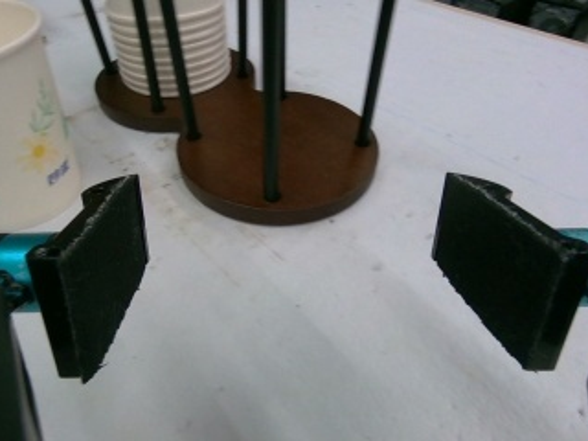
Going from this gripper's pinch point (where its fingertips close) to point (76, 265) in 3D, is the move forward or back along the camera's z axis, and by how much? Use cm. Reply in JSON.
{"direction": "back", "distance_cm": 4.4}

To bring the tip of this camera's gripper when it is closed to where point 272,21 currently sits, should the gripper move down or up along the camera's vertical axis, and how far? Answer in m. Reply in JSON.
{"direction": "up", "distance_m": 0.071}

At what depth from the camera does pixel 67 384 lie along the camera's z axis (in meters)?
0.130

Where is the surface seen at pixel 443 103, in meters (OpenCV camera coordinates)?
(0.098, -0.077, 0.272)

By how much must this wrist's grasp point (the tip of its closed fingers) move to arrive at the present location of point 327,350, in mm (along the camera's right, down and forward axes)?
(13, 40, 33)

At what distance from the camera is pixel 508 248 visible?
0.273ft

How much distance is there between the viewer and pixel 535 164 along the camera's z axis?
0.756 ft

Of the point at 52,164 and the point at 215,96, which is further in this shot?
the point at 215,96

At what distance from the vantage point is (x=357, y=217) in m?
0.193

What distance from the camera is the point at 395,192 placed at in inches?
8.17

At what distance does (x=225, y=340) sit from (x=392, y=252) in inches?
3.23

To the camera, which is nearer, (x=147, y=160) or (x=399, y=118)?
(x=147, y=160)

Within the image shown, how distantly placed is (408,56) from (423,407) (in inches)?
10.68

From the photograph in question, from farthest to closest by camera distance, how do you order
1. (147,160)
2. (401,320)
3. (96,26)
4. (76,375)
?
1. (96,26)
2. (147,160)
3. (401,320)
4. (76,375)

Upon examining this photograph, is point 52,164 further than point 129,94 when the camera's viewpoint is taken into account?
No

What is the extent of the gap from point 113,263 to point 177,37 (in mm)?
129

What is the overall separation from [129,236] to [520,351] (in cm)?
8.6

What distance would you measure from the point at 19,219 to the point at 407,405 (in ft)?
0.587

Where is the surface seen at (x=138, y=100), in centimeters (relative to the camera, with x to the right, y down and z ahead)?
(-9.6, -7.4, 23.8)

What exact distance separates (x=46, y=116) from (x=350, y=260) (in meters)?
0.142

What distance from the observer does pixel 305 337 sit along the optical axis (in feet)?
0.489

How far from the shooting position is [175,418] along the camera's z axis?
0.412ft

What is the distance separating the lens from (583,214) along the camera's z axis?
8.04 inches

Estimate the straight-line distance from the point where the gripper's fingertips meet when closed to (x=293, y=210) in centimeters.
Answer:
6.8

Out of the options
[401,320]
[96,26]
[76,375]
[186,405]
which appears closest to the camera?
[76,375]

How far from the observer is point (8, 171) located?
155 millimetres

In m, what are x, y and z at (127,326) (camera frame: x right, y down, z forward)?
(-0.063, 0.040, 0.146)
